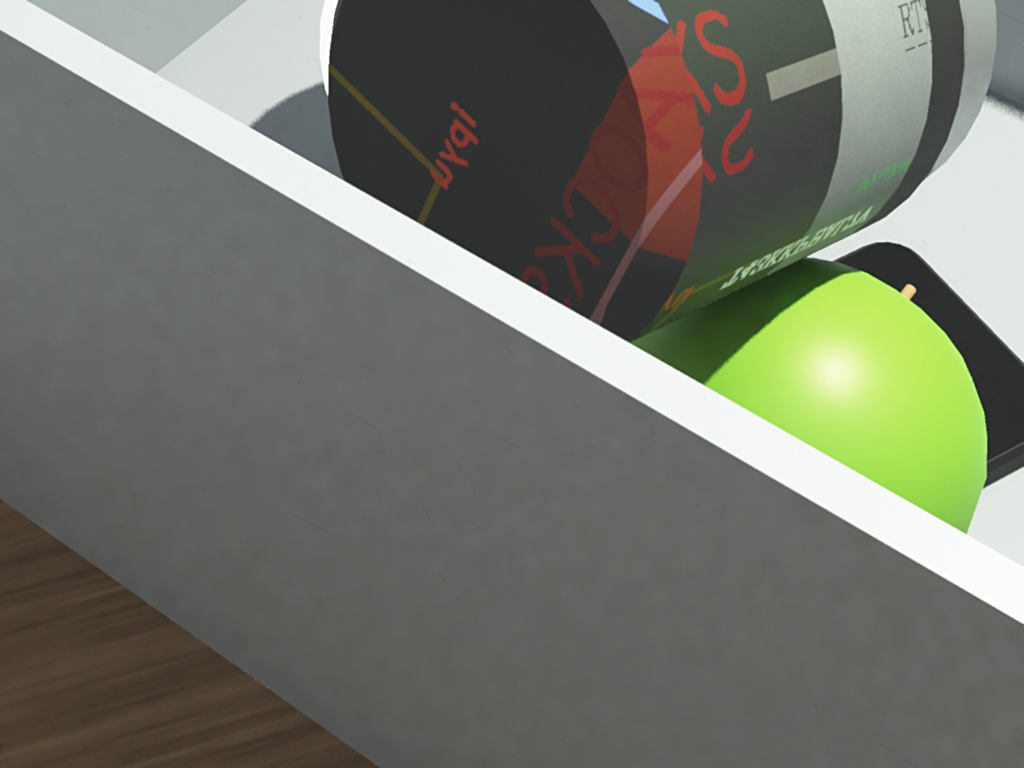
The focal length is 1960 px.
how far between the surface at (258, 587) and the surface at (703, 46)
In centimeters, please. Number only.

14.6

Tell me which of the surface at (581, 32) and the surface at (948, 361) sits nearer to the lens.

surface at (581, 32)

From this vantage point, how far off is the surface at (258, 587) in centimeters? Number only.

38.5

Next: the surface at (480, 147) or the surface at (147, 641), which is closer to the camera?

surface at (480, 147)

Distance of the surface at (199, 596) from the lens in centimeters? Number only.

41.0

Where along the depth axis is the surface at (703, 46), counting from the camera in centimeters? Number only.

30.5

